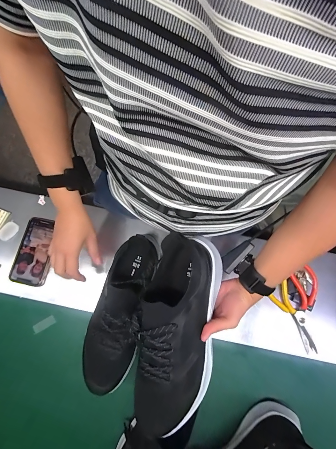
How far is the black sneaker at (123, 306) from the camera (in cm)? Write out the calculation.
Edge pixels: (138, 235), (97, 395)
Physical span across the line of sight ≈ 31.4 cm
Span in the image = √((138 - 97)² + (395 - 235)²) = 165 px
Focal length ≈ 230 px
Distance = focal length × physical span / span in the image = 230 × 31.4 / 165 = 43.8 cm
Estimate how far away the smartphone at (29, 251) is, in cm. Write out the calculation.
Edge pixels: (48, 219), (25, 284)
Physical span across the line of sight ≈ 15.9 cm
Span in the image = √((48 - 25)² + (284 - 219)²) = 69 px
Distance = focal length × physical span / span in the image = 230 × 15.9 / 69 = 53.0 cm
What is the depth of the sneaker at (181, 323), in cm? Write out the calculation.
Edge pixels: (186, 238), (166, 438)
Physical span across the line of sight ≈ 30.9 cm
Span in the image = √((186 - 166)² + (438 - 238)²) = 201 px
Distance = focal length × physical span / span in the image = 230 × 30.9 / 201 = 35.4 cm
